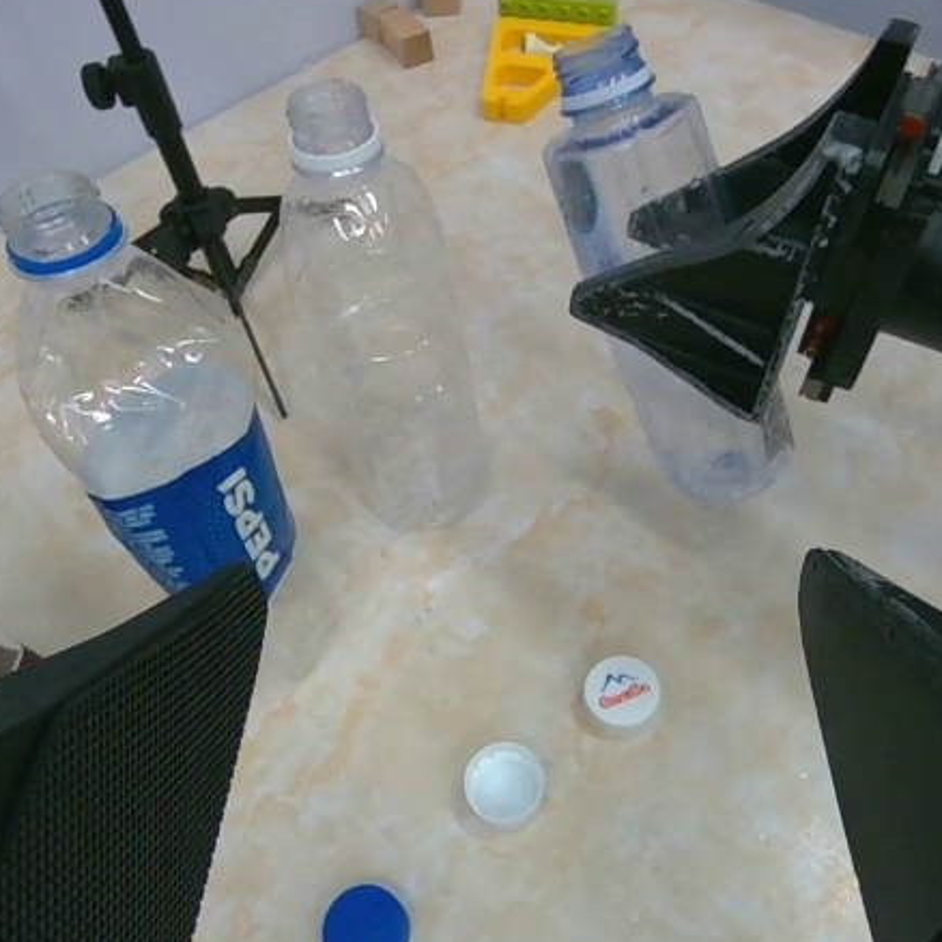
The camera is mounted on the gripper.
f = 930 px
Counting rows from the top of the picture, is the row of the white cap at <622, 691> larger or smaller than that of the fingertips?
larger
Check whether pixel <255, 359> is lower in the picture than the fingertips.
no
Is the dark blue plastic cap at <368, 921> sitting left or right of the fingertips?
left
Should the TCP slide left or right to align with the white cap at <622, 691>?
right
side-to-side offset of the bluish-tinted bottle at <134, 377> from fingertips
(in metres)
left by 0.118 m
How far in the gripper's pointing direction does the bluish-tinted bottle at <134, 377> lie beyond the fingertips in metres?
about 0.112 m
